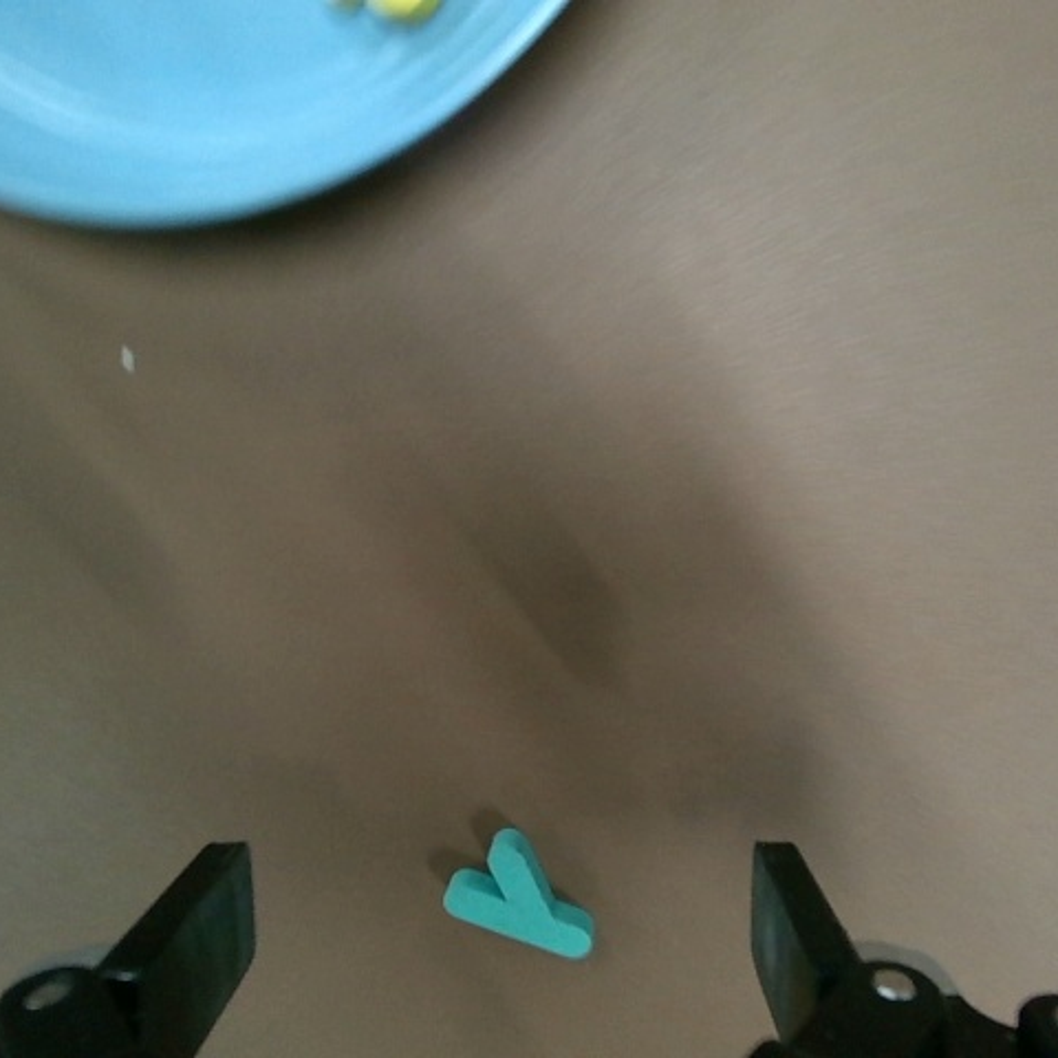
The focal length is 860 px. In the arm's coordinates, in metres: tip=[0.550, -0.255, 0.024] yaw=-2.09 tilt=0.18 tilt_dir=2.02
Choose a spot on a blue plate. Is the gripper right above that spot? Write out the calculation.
Blue plate: pixel (93, 111)
Spot straight below the gripper: (525, 783)
Offset right in the image ≈ -0.077 m
Offset up in the image ≈ 0.140 m
Image right, in the arm's axes = (cos(yaw), sin(yaw)) = (cos(-2.09), sin(-2.09)) = (-0.496, -0.868)
Image up, in the arm's axes = (-sin(yaw), cos(yaw)) = (0.868, -0.496)
Move = offset right · image right + offset up · image up = -0.077 · (-0.496, -0.868) + 0.140 · (0.868, -0.496) = (0.160, -0.003) m
Target = tip + move = (0.550, -0.255) + (0.160, -0.003) = (0.710, -0.258) m
Length of the move = √(0.160² + (-0.003)²) = 0.160 m
Lined up (within 0.02 m)? 0.160 ≥ 0.02, so no
